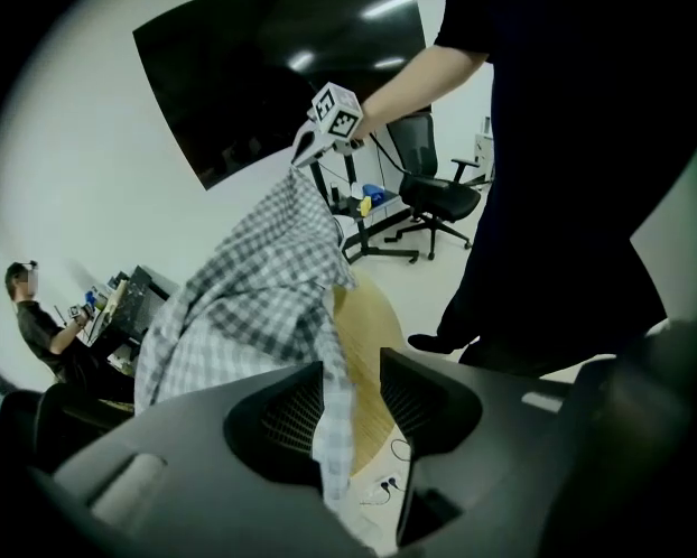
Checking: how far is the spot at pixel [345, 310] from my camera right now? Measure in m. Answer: about 0.397 metres
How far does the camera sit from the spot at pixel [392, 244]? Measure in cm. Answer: about 146.9 centimetres
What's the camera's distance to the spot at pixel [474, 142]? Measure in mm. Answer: about 1400 millimetres
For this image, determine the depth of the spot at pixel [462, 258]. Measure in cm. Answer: about 124.4 centimetres
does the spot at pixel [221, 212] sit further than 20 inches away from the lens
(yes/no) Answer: yes
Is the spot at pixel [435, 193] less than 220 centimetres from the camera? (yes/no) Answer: yes
